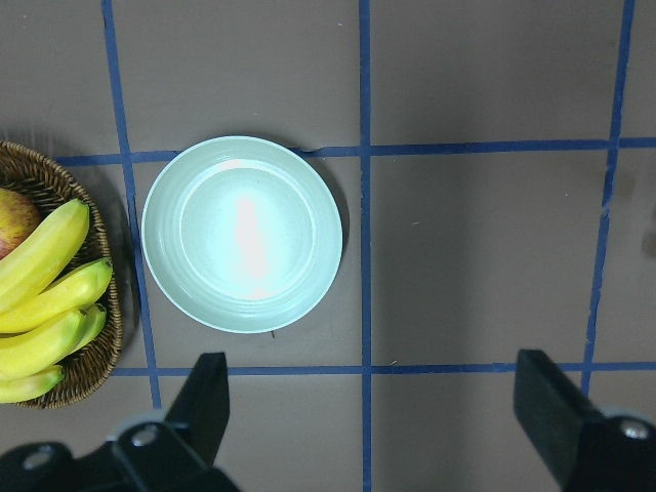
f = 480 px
Q: How far does the camera sit from the point at 405,79 in inches? Round it.
A: 18in
Q: How far away does the pale mint plate sit from the point where this was shot in inches? Round it.
A: 19in
Q: What depth does the camera see the point at 69,265 at in inches? Round it.
A: 19in
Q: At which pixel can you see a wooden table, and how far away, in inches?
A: This photo doesn't show any wooden table.
